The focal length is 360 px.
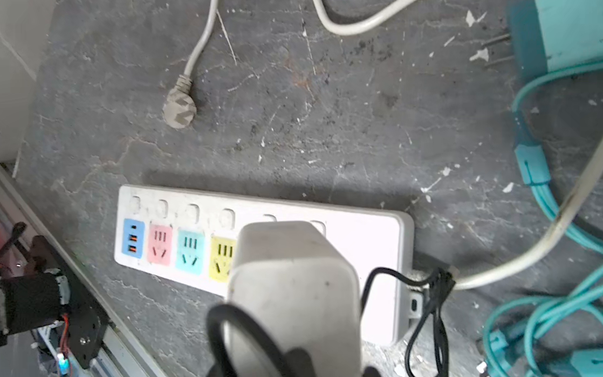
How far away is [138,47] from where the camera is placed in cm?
42.0

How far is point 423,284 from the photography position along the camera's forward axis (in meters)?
0.231

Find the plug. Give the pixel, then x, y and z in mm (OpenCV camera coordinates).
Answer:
[295,294], at (-1, 22, 83)

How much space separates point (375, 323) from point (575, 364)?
10.4cm

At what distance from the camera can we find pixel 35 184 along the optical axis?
0.546 m

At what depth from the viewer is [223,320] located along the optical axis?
0.263ft

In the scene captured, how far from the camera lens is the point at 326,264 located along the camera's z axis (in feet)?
0.276

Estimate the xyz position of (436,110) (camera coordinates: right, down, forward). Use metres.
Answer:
(0.091, -0.050, 0.243)

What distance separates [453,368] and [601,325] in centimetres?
8.3

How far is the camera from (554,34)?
0.186m

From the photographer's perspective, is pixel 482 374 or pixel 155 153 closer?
pixel 482 374

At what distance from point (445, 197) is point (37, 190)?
22.71 inches

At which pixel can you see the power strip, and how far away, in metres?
(381, 237), 0.230 metres

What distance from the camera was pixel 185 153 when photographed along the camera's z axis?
372 mm

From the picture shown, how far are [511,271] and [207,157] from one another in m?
0.269

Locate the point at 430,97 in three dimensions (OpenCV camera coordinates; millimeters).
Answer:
(88, -59, 246)

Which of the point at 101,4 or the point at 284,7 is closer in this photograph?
the point at 284,7

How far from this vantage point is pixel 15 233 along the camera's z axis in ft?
1.623

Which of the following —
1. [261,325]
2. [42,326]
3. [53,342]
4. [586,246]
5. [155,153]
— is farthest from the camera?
[53,342]
